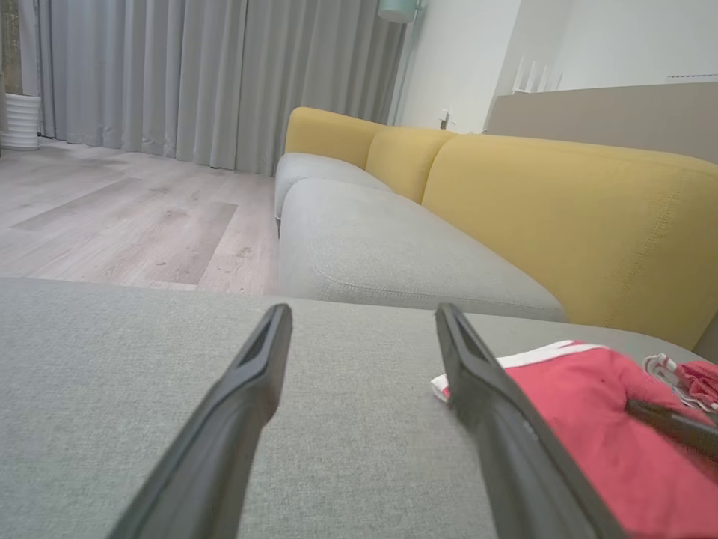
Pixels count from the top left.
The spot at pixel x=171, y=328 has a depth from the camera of 0.319 m.
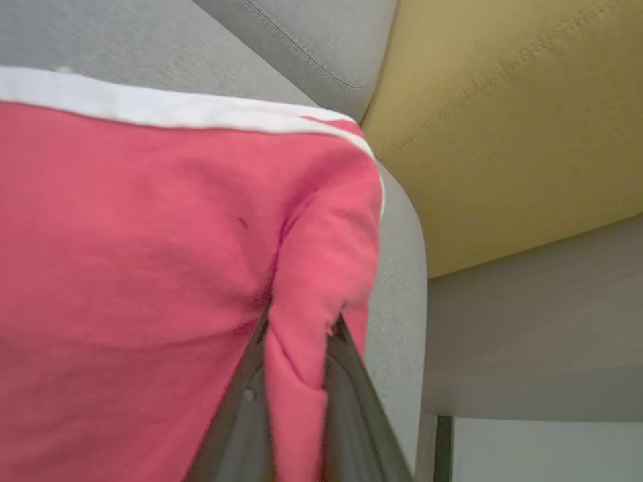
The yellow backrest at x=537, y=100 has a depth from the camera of 0.355 m.
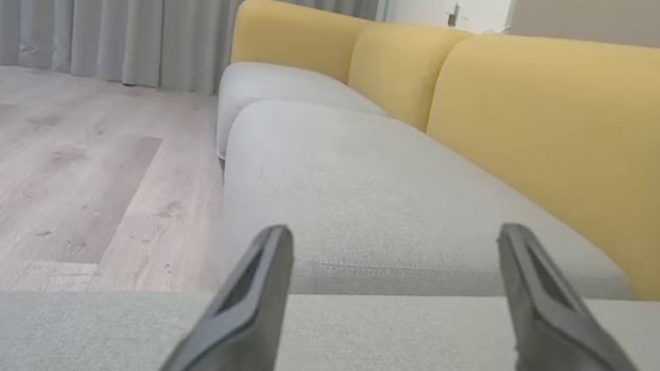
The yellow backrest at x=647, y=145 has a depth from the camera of 0.784 m.
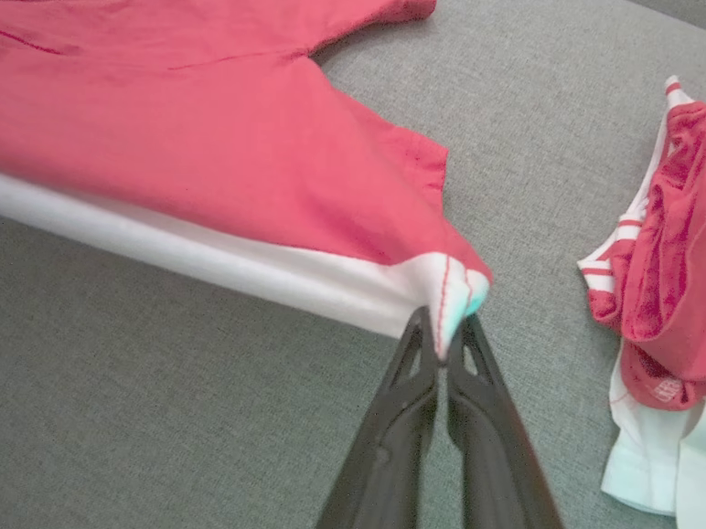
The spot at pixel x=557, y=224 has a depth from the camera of 0.204 m.
